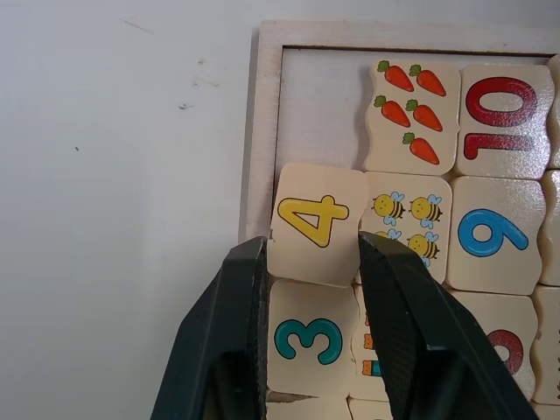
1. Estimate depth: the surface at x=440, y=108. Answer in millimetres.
about 108 millimetres
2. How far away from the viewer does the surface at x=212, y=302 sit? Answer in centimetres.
about 7.1 centimetres
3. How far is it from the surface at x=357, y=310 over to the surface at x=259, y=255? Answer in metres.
about 0.044 metres
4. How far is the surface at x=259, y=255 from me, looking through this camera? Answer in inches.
about 3.3 inches
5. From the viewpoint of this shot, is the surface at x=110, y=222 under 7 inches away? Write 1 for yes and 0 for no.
1
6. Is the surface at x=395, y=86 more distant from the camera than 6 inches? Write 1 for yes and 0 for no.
0
